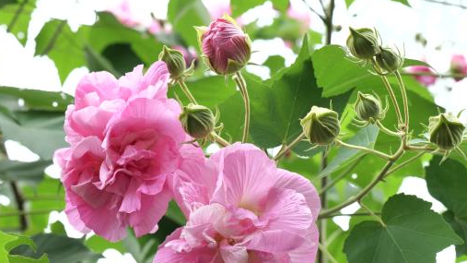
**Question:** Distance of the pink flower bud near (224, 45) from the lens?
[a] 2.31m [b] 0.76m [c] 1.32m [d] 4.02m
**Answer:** b

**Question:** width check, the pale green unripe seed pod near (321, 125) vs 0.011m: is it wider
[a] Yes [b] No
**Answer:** a

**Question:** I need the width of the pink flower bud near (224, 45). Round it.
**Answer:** 0.03m

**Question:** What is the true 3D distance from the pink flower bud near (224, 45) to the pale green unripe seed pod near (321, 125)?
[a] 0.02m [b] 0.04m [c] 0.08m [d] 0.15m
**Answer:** c

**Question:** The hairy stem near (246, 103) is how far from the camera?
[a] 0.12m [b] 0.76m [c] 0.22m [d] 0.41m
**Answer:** b

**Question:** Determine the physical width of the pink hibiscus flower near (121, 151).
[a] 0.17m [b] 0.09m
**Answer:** b

